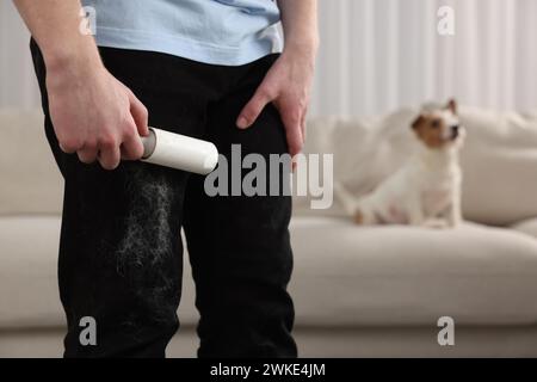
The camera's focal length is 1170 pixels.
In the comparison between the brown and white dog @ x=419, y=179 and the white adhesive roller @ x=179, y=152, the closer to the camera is the white adhesive roller.
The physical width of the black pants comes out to 0.38 metres.
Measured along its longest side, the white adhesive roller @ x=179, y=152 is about 0.10 metres.
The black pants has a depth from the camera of 1.49 metres.
